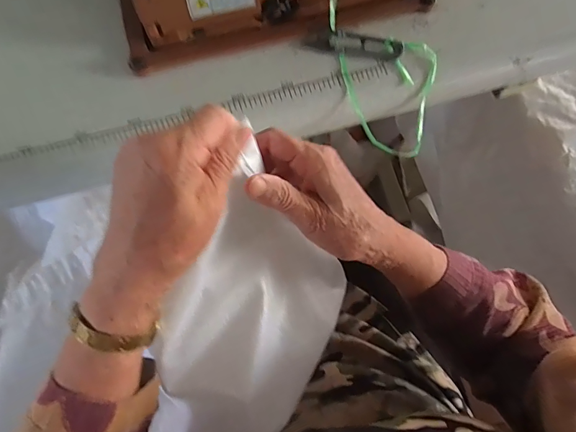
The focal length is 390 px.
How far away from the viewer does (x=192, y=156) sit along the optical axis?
21.4 cm

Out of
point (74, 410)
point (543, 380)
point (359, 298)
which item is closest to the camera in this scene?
point (74, 410)

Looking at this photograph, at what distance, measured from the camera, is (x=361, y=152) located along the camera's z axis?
888 millimetres

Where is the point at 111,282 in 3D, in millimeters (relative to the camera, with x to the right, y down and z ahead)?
(-104, 39, 228)

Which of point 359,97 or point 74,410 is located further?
point 359,97

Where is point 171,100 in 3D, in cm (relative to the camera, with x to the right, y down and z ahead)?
(-11.3, -11.2, 37.8)

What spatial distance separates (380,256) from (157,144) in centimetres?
17.8

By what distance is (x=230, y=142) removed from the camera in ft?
0.796

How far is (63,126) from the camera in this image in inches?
14.61

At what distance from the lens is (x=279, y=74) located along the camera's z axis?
39.0 centimetres

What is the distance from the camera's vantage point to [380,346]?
460 mm

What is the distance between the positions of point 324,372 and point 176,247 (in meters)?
0.295

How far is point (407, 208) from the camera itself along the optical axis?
1041mm

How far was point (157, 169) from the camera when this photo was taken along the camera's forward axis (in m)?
0.210

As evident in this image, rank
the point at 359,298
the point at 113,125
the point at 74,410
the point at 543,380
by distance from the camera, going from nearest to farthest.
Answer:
the point at 74,410 → the point at 543,380 → the point at 113,125 → the point at 359,298

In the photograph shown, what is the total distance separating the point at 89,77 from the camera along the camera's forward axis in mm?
388

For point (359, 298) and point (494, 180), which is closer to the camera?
point (359, 298)

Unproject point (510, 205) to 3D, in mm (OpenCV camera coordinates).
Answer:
(362, -18, 634)

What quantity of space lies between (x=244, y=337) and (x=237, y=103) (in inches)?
8.63

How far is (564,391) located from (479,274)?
0.099 meters

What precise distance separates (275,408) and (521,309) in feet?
0.753

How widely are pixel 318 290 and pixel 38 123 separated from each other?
31.4cm

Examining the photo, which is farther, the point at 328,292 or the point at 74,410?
the point at 328,292
